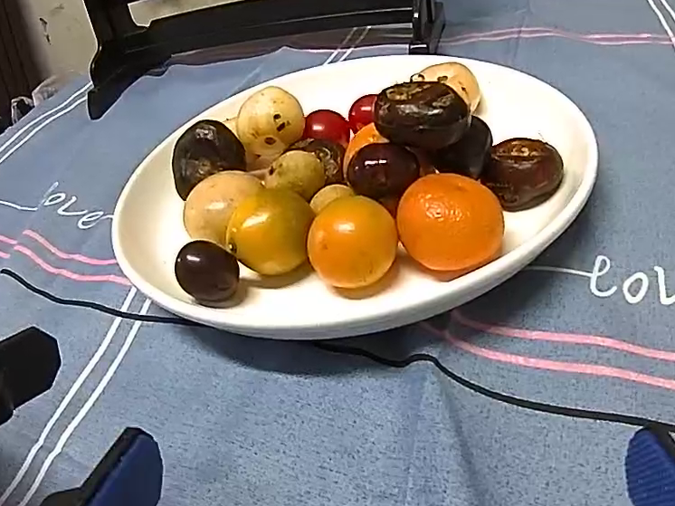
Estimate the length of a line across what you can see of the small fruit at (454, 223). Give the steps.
Real size ≈ 4.3 cm
Endpoints: (396, 223), (503, 223)
Size in pixels = 503 - 396 = 107 px
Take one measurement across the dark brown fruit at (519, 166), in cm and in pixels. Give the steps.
Real size ≈ 3.6 cm
Endpoints: (500, 143), (546, 199)
Size in pixels = √((546 - 500)² + (199 - 143)²) = 72 px
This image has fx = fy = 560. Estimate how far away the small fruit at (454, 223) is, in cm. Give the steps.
Depth = focal length · real size / size in pixels = 560 · 4.3 / 107 = 22.5 cm
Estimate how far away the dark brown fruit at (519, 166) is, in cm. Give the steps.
Depth = focal length · real size / size in pixels = 560 · 3.6 / 72 = 28.0 cm
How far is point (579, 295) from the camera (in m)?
0.23
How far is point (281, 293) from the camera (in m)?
0.25
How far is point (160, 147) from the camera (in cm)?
32.5
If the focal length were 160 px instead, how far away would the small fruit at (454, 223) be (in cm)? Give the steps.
Depth = focal length · real size / size in pixels = 160 · 4.3 / 107 = 6.4 cm
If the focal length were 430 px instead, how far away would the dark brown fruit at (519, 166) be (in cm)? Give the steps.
Depth = focal length · real size / size in pixels = 430 · 3.6 / 72 = 21.5 cm
